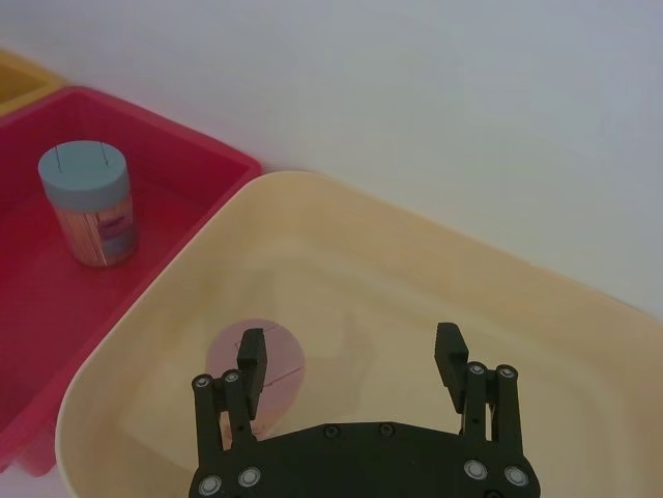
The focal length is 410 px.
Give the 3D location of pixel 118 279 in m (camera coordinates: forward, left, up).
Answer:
(0.295, 0.157, -0.022)

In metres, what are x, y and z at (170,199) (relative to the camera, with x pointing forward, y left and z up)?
(0.350, 0.141, 0.042)

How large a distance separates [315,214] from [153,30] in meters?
0.173

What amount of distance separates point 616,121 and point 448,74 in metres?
0.096

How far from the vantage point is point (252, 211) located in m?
0.298

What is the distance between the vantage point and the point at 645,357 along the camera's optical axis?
30.5 cm

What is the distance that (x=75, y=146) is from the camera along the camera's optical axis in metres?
0.259

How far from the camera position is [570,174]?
0.250 meters

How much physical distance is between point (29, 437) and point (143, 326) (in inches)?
2.65

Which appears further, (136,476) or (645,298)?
(645,298)

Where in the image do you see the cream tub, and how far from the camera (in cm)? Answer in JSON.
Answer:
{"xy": [435, 260], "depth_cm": 32.2}

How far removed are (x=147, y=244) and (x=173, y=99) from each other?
0.115 meters

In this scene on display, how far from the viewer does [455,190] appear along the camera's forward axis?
0.287 metres

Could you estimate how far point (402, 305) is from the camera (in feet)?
1.113

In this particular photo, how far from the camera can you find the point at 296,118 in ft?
0.959

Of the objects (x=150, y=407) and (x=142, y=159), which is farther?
(x=142, y=159)

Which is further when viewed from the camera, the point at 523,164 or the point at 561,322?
the point at 561,322

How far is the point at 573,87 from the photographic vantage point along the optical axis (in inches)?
8.59
